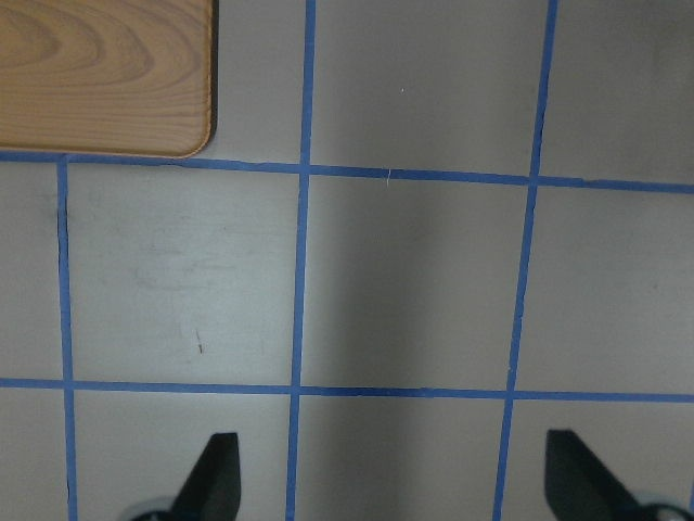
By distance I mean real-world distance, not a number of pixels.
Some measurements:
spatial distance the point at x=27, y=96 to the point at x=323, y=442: 18.4 inches
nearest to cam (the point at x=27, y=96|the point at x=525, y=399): the point at x=27, y=96
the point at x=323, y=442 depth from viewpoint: 22.1 inches
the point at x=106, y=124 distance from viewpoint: 19.5 inches
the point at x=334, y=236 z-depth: 20.7 inches
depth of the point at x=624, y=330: 22.1 inches
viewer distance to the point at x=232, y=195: 20.2 inches
